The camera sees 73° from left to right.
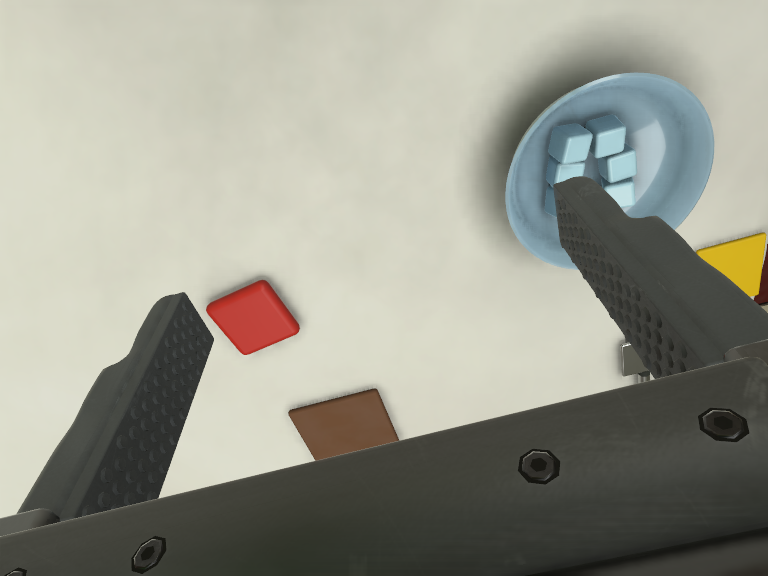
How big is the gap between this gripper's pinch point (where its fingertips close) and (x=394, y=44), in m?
0.262

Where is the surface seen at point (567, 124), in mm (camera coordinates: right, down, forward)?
(137, -122, 386)

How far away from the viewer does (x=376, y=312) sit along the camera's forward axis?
1.593ft

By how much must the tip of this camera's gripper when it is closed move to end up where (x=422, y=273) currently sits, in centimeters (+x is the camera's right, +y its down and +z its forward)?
(3.9, -0.7, 31.0)

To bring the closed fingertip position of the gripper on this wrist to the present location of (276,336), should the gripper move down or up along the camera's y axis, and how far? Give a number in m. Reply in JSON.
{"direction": "down", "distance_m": 0.051}

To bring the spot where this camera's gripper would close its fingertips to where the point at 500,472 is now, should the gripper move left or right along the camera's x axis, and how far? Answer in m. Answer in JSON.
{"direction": "right", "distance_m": 0.018}

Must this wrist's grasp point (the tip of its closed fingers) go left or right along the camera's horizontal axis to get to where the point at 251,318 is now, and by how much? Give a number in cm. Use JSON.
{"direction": "left", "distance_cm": 11.5}

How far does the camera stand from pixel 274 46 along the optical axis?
35.6cm

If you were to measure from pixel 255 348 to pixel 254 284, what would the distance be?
69mm

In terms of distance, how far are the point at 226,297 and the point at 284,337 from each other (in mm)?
64

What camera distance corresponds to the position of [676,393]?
6.3 centimetres

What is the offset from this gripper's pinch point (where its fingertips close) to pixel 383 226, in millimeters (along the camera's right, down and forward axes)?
(4, -46, 282)

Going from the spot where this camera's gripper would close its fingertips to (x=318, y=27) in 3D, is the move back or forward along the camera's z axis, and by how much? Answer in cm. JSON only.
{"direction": "forward", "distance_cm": 19.7}

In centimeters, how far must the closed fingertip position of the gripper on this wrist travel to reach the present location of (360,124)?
26.2

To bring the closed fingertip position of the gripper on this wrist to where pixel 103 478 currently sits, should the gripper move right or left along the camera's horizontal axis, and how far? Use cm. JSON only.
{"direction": "left", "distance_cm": 5.2}

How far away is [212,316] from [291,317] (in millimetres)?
70

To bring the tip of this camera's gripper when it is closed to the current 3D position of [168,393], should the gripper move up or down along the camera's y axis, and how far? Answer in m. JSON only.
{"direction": "down", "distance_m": 0.033}

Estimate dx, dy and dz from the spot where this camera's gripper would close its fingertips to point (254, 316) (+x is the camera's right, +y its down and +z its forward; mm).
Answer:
(-112, 32, 309)

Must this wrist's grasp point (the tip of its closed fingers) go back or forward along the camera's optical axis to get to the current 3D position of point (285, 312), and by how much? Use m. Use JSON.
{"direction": "forward", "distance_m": 0.312}

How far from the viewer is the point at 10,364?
1.633 feet
